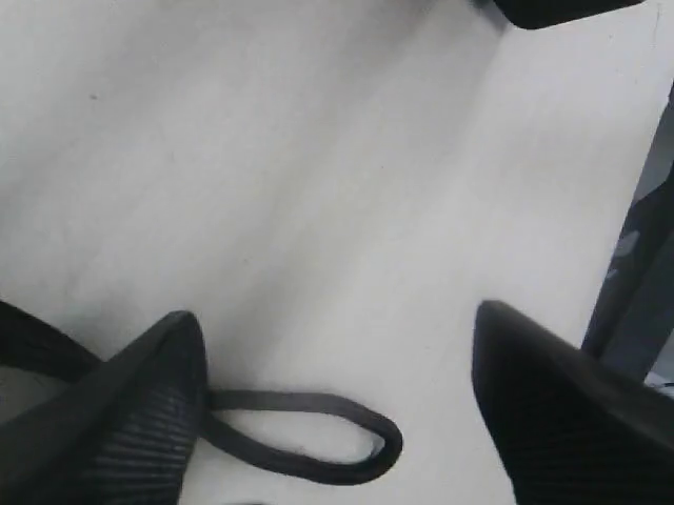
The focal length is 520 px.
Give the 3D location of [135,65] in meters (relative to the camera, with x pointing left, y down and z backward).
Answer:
(0.060, -0.049, -0.158)

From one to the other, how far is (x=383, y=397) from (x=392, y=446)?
2.1cm

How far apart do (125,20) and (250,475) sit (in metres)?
0.159

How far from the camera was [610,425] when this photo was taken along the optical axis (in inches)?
2.65

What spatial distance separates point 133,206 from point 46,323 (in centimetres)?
4.0

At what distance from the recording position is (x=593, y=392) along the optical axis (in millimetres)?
77

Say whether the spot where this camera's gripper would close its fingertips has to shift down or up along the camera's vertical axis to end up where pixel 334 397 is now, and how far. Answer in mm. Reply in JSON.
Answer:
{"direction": "down", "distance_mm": 36}

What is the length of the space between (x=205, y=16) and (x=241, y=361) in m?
0.119

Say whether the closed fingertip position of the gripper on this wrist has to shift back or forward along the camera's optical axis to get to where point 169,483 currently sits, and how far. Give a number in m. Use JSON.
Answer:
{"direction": "back", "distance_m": 0.020}

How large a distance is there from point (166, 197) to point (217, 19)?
0.062m

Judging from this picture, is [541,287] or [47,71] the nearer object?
[47,71]

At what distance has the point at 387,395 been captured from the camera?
0.234m

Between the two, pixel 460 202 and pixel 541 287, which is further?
pixel 541 287

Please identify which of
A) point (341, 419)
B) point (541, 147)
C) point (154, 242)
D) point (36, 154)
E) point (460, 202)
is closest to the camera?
point (36, 154)

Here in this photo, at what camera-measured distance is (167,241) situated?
16.8cm

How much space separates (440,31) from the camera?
9.61 inches

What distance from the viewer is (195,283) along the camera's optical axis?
0.174 metres

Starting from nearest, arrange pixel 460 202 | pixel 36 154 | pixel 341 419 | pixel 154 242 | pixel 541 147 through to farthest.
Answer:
pixel 36 154 < pixel 154 242 < pixel 341 419 < pixel 460 202 < pixel 541 147

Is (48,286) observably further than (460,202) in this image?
No

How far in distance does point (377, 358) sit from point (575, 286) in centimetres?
17.8

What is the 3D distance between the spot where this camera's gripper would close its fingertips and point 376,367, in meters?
0.114

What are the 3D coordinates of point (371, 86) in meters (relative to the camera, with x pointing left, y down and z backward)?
(-0.015, -0.060, -0.219)

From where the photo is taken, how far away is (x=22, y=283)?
0.470ft

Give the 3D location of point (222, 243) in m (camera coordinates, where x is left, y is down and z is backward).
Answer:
(0.039, 0.005, -0.179)

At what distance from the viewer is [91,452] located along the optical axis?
0.226ft

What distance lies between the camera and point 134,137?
159 millimetres

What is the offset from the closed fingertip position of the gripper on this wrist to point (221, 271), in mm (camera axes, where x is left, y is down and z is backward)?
(41, -17, -60)
